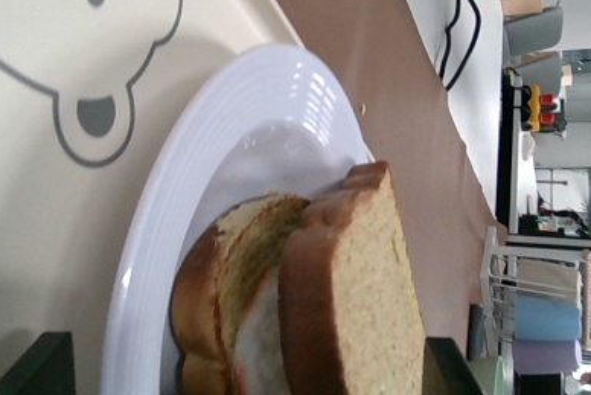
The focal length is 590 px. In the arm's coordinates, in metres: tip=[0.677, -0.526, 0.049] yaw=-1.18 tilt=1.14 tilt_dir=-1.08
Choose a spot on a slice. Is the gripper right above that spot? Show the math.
Slice: at (352, 337)
Going straight down, the gripper lands at: (104, 344)
Gap right in the picture ≈ 0.052 m
Gap up in the picture ≈ -0.005 m
Picture right, in the arm's axes = (cos(yaw), sin(yaw)) = (cos(-1.18), sin(-1.18)) = (0.381, -0.925)
Picture up, in the arm's axes = (-sin(yaw), cos(yaw)) = (0.925, 0.381)
Move = gap right × picture right + gap up × picture up = 0.052 × (0.381, -0.925) + (-0.005) × (0.925, 0.381) = (0.015, -0.050) m
Target = tip + move = (0.677, -0.526) + (0.015, -0.050) = (0.692, -0.576) m
Distance to move = √(0.015² + (-0.050)²) = 0.052 m
Lined up (within 0.02 m)? 0.052 ≥ 0.02, so no
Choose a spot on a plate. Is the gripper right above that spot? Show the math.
Plate: at (271, 124)
Going straight down, the gripper lands at: (104, 344)
Gap right in the picture ≈ 0.063 m
Gap up in the picture ≈ 0.070 m
Picture right, in the arm's axes = (cos(yaw), sin(yaw)) = (cos(-1.18), sin(-1.18)) = (0.381, -0.925)
Picture up, in the arm's axes = (-sin(yaw), cos(yaw)) = (0.925, 0.381)
Move = gap right × picture right + gap up × picture up = 0.063 × (0.381, -0.925) + 0.070 × (0.925, 0.381) = (0.089, -0.032) m
Target = tip + move = (0.677, -0.526) + (0.089, -0.032) = (0.766, -0.558) m
Distance to move = √(0.089² + (-0.032)²) = 0.095 m
Lined up (within 0.02 m)? 0.095 ≥ 0.02, so no
